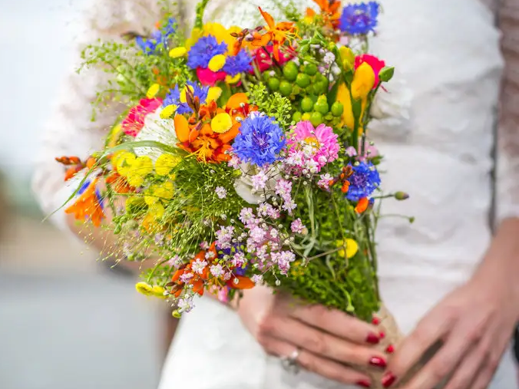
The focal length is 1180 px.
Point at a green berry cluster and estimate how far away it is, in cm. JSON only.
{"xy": [305, 93], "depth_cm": 89.3}
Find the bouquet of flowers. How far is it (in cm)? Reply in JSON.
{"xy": [252, 168], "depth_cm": 85.5}
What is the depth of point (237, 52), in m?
0.88
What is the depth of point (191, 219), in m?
0.87
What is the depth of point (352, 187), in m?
0.89
